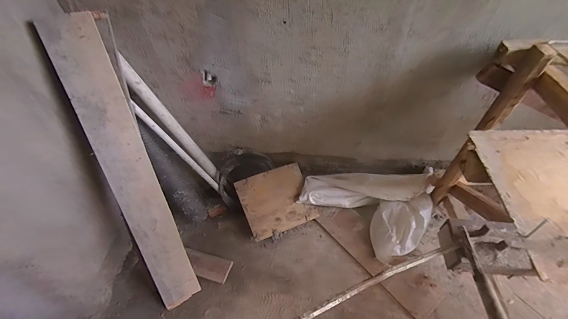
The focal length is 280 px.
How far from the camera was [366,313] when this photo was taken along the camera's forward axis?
124.7 cm

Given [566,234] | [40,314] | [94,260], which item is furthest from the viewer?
[94,260]

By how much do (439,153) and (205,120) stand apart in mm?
1196

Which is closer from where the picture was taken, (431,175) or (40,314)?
(40,314)

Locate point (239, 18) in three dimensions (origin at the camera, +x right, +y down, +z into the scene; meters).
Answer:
(-0.158, -0.501, 0.996)

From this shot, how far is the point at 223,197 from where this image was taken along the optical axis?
1.552 metres

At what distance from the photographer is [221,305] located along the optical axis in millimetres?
1298

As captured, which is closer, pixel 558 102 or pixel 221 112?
pixel 558 102

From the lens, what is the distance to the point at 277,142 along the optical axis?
149.1 centimetres

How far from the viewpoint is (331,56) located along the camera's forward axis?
1088mm

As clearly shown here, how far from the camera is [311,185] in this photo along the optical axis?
1558mm

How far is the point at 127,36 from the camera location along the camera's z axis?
1068mm

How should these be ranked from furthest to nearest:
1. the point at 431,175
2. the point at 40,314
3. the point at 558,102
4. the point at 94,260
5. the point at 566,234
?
the point at 431,175
the point at 94,260
the point at 40,314
the point at 558,102
the point at 566,234

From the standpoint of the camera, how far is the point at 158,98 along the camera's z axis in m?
1.279

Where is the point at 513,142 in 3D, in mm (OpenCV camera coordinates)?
(496, -36, 607)

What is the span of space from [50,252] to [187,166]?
65.9cm

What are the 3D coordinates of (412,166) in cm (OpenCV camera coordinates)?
(71.9, 3.7, 157.3)

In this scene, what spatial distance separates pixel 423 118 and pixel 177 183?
120.9 cm

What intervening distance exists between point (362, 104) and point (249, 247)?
0.894m

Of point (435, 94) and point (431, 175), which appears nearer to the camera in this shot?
point (435, 94)

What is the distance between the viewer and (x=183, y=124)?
141.1 centimetres

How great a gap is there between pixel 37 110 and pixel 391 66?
1.236 metres

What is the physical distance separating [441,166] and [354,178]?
0.464 m
